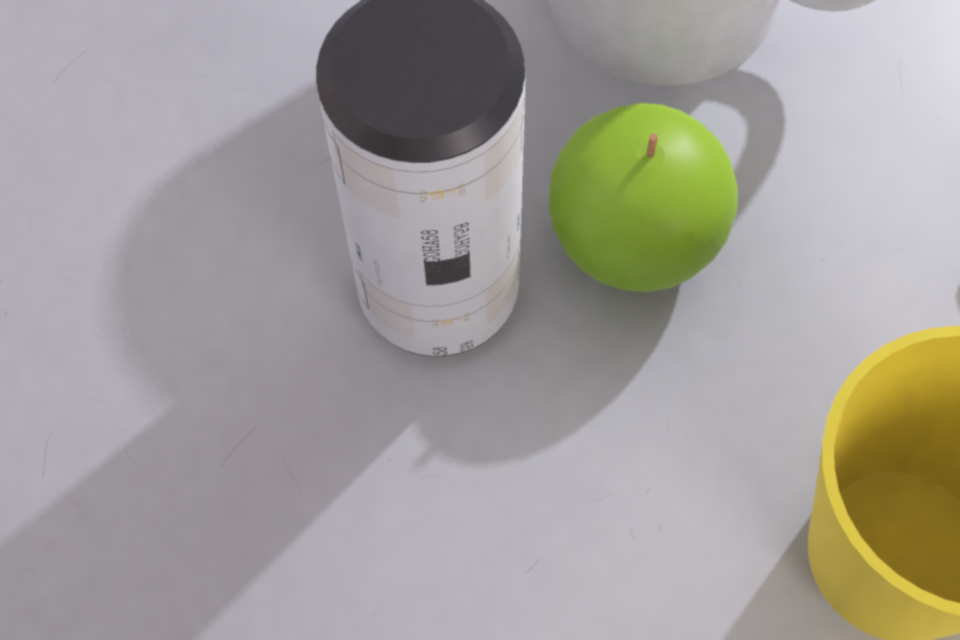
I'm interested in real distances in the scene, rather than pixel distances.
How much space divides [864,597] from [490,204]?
147mm

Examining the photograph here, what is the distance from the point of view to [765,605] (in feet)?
1.500

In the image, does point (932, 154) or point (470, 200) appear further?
point (932, 154)

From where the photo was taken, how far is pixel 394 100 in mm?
374

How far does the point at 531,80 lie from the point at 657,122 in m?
0.082

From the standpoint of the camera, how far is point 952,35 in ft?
1.769

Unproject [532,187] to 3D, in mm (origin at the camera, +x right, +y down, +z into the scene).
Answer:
(18, -45, 516)

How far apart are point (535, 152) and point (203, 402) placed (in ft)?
0.465

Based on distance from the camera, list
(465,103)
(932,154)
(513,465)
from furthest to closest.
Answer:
(932,154) > (513,465) > (465,103)

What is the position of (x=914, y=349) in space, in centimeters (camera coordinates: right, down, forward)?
(11.6, 0.8, 40.4)

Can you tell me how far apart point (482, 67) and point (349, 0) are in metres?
0.185

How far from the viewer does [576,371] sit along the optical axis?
1.603ft

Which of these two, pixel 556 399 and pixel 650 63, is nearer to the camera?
pixel 556 399

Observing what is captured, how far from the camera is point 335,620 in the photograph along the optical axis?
1.498ft

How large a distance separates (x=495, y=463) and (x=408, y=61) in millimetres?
149

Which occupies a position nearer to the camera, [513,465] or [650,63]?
[513,465]

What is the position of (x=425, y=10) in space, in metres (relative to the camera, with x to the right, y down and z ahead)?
(-0.014, -0.079, 0.385)

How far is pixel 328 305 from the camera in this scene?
0.499 meters

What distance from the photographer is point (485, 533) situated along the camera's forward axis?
0.467 meters

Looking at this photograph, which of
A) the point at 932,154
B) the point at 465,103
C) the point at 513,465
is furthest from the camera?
the point at 932,154

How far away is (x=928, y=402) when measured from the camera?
0.433 meters

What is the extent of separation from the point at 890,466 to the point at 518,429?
11.6 centimetres

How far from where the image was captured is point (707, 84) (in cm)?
53.2
